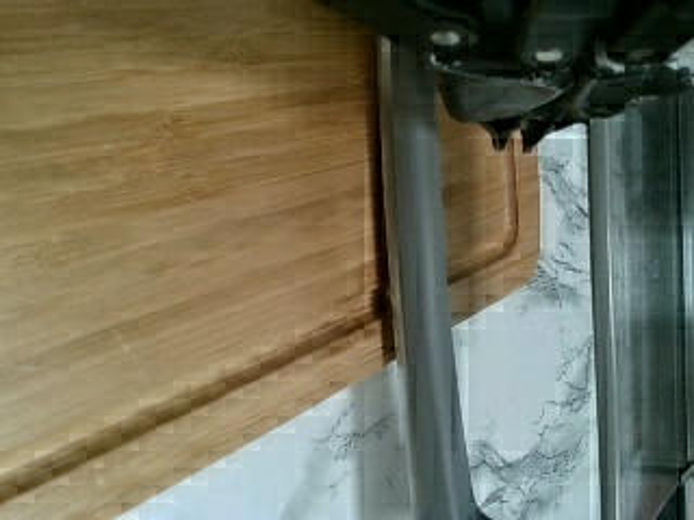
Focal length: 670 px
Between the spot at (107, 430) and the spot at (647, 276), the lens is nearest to the spot at (107, 430).
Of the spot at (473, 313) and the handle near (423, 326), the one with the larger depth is the spot at (473, 313).
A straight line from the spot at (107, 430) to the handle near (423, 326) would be 9 cm long.
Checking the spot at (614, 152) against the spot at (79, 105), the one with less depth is the spot at (79, 105).
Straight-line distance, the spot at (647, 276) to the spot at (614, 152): 6 cm.
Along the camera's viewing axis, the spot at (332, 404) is 21 cm out.
